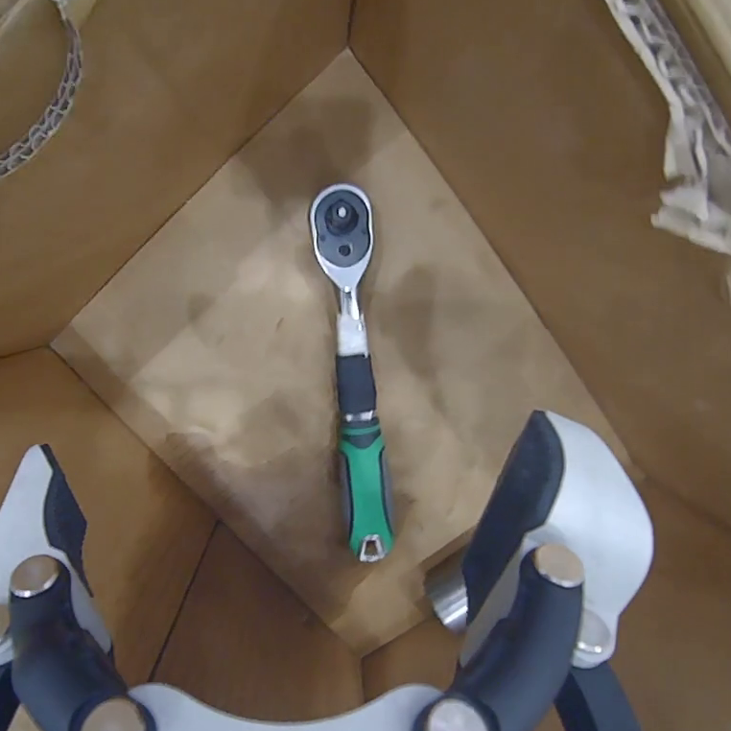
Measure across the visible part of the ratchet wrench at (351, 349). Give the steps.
Real size ≈ 20.8 cm
Opposite edges: (338, 184), (369, 563)
Apparent size = √((369 - 338)² + (563 - 184)²) = 380 px
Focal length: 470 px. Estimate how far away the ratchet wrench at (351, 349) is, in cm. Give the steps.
Distance = focal length × real size / apparent size = 470 × 20.8 / 380 = 25.7 cm
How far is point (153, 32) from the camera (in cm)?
11.7
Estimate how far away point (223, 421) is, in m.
0.27
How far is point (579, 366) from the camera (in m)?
0.25
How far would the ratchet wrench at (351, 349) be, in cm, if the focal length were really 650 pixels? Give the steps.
Distance = focal length × real size / apparent size = 650 × 20.8 / 380 = 35.6 cm
